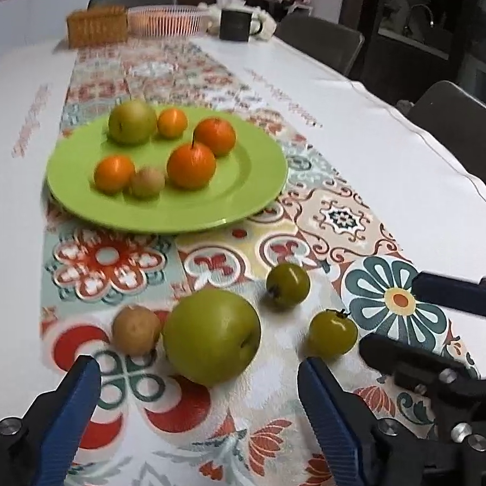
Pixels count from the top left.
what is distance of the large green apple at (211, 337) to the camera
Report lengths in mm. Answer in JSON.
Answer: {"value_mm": 146}
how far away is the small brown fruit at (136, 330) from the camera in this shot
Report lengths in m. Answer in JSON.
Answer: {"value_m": 0.169}
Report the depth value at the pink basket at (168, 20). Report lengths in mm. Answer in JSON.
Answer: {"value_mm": 706}
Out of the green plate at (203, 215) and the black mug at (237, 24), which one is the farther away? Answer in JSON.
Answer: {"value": "black mug"}
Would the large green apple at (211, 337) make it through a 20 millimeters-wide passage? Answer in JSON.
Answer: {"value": false}
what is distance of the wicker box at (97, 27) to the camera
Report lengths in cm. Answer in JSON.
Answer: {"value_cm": 64.8}
